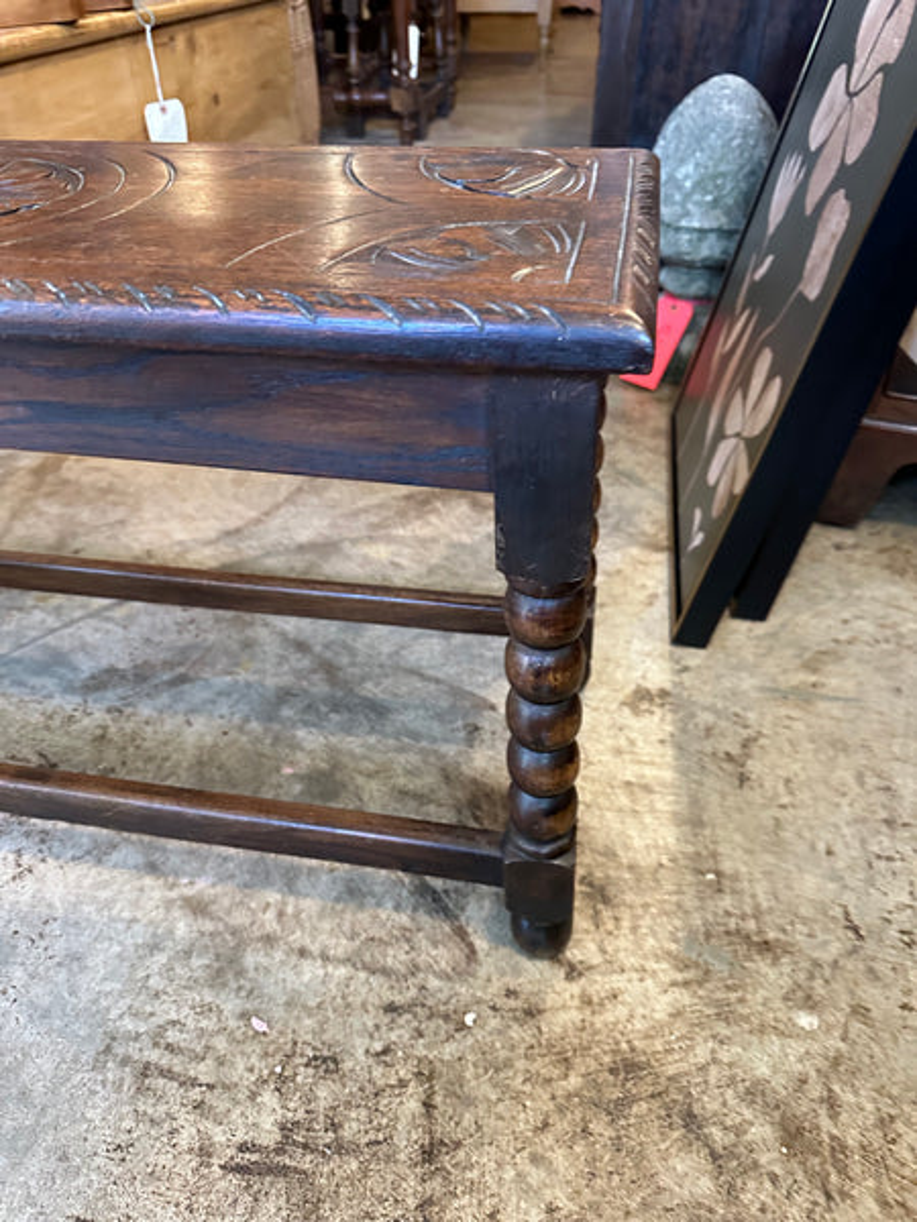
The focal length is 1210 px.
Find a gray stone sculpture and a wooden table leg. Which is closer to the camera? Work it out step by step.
Gray stone sculpture: pixel (710, 180), depth ≈ 154.6 cm
Wooden table leg: pixel (545, 636), depth ≈ 78.8 cm
Compare the depths: 78.8 < 154.6
Closer to the camera: wooden table leg
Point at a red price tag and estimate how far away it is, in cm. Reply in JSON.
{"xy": [665, 339], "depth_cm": 162.4}
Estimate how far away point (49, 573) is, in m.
1.105
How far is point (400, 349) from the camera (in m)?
0.696
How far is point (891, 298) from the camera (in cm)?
96.9
